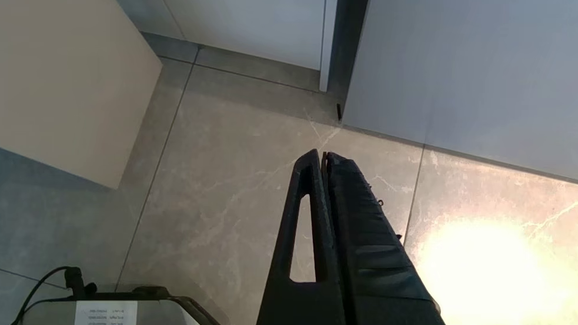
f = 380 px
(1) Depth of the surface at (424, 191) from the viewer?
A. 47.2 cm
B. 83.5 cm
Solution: B. 83.5 cm
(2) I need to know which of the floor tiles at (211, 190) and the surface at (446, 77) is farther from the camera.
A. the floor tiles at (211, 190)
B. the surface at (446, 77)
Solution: A. the floor tiles at (211, 190)
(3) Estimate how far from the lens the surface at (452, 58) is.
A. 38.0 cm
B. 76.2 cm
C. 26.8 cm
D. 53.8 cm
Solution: D. 53.8 cm
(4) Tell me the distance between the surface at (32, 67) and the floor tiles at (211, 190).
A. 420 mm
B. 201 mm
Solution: A. 420 mm
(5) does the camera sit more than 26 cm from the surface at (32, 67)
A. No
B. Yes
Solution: B. Yes
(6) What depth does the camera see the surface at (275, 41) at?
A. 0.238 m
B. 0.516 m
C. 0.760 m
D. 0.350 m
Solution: C. 0.760 m
